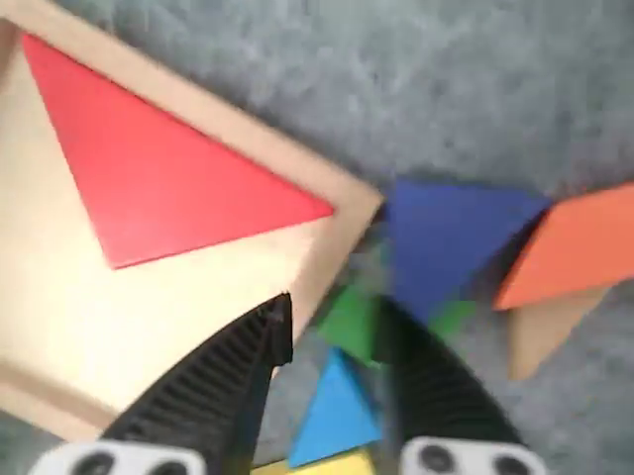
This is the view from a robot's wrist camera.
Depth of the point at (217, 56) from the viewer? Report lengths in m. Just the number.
0.128

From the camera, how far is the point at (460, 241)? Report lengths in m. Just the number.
0.126

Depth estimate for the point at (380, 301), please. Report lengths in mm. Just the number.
132

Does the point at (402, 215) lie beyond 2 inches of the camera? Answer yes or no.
yes

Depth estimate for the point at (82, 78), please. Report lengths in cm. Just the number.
12.2

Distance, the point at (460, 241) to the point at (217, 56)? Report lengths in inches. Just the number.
3.4

